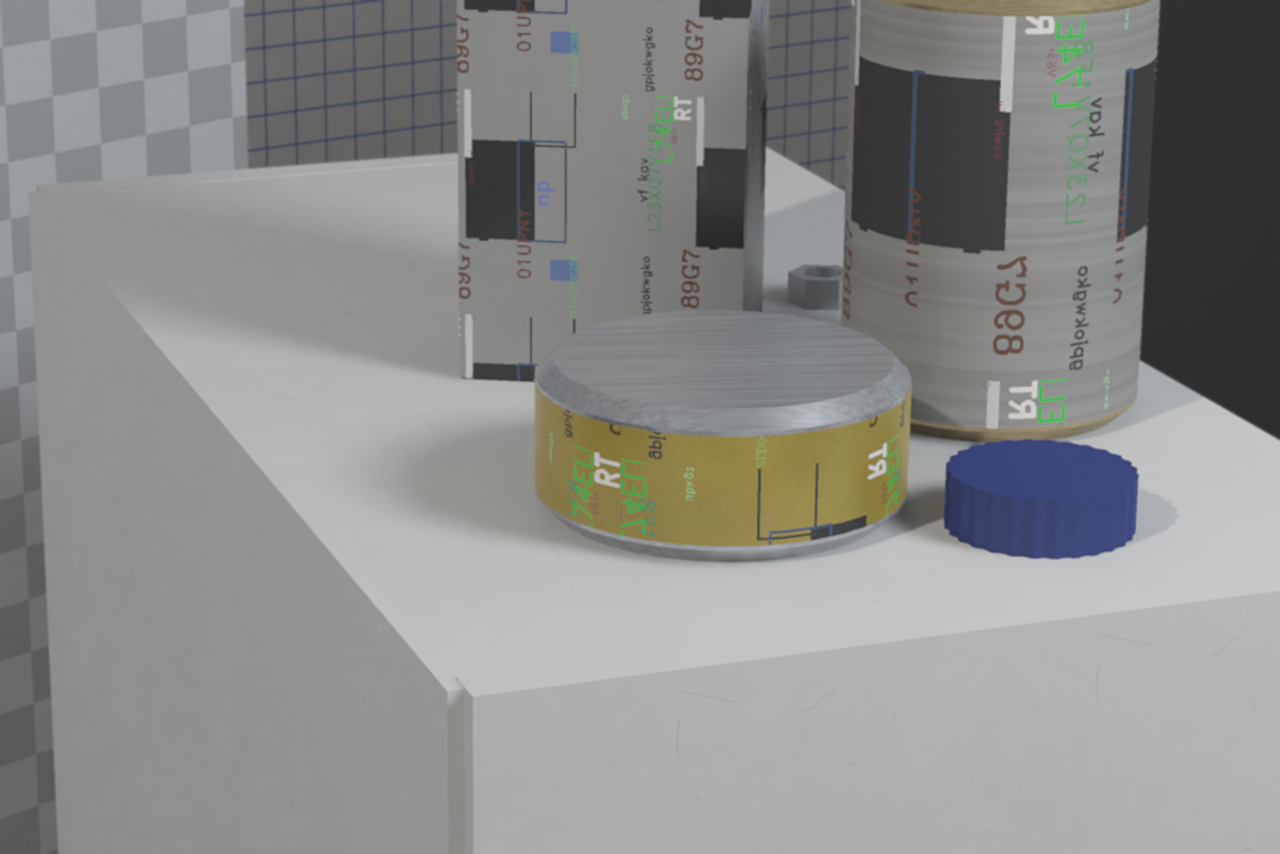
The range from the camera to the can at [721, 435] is 74.3 cm.
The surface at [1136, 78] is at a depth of 82.1 cm.
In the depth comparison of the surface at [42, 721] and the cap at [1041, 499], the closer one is the cap at [1041, 499].
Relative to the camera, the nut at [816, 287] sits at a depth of 94.5 cm.
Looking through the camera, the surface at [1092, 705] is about 73.3 cm away.
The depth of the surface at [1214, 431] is 84.8 cm.
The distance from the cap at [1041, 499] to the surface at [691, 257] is 14.5 cm.
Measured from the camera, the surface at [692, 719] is 69.9 cm away.
